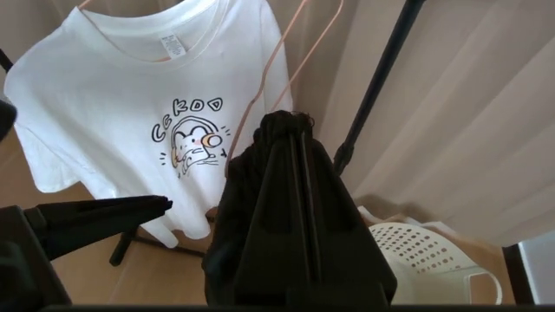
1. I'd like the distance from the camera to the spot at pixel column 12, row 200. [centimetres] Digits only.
130.1
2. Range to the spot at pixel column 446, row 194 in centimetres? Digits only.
109.1
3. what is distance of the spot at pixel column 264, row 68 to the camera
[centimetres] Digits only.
61.2
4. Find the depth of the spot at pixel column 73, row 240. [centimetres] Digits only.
16.6
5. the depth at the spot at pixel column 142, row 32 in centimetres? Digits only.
42.4
